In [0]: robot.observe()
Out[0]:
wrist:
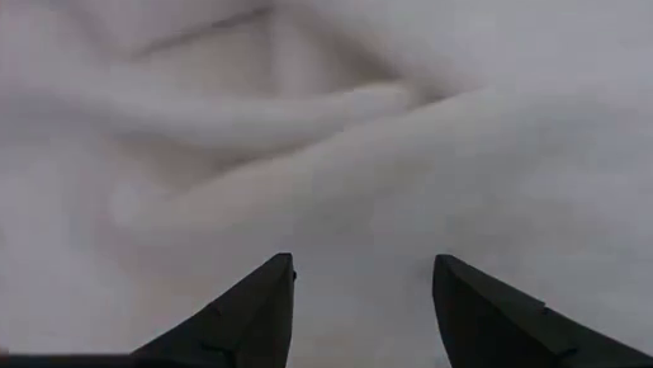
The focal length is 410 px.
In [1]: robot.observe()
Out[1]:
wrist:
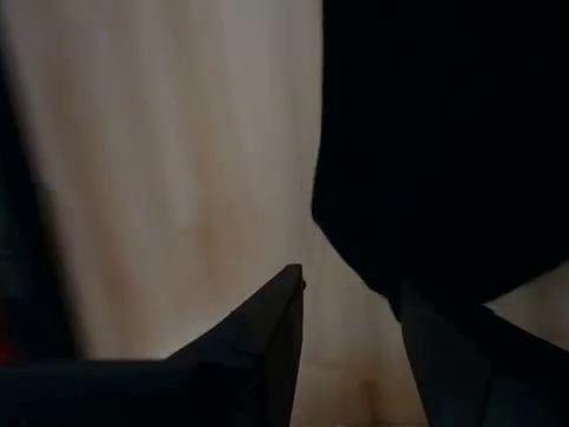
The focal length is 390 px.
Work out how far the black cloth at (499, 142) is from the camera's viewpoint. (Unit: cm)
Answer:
11.0 cm
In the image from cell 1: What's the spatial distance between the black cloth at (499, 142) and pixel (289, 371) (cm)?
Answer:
8.9 cm
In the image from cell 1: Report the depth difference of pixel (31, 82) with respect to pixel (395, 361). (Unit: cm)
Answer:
10.6 cm
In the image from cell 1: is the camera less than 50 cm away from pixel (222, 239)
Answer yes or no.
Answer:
Yes
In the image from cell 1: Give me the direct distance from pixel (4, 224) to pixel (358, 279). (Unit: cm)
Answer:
26.0 cm
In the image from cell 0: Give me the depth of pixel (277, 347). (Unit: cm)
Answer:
8.1 cm
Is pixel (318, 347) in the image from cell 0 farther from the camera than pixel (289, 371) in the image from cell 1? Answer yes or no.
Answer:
Yes
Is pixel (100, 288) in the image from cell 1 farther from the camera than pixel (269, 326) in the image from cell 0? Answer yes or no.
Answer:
Yes
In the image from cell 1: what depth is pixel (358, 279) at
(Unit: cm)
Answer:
15.2 cm
